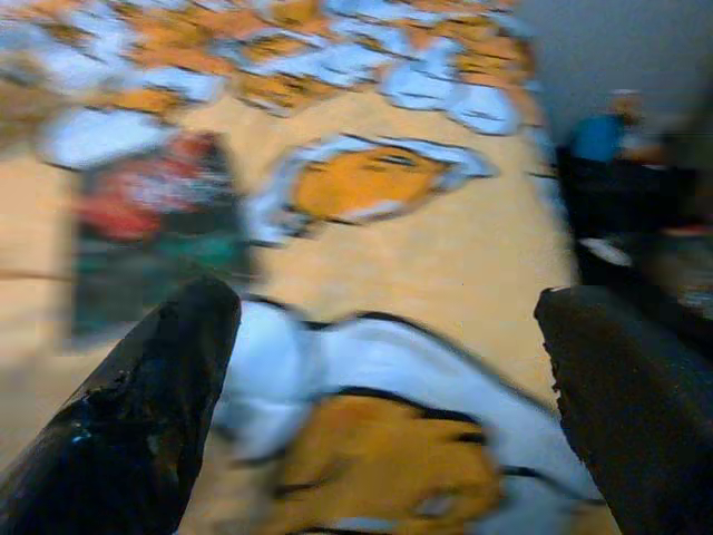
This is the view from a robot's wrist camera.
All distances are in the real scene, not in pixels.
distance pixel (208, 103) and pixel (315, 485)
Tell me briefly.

About 42 cm, straight-line.

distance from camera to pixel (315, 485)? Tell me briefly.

Around 28 cm.

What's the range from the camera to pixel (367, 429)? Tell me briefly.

About 27 cm.

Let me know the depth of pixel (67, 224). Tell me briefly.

The camera is 36 cm from pixel (67, 224).

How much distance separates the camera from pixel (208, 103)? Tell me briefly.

51 cm, roughly.

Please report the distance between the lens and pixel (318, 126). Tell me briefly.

Roughly 47 cm from the viewpoint.

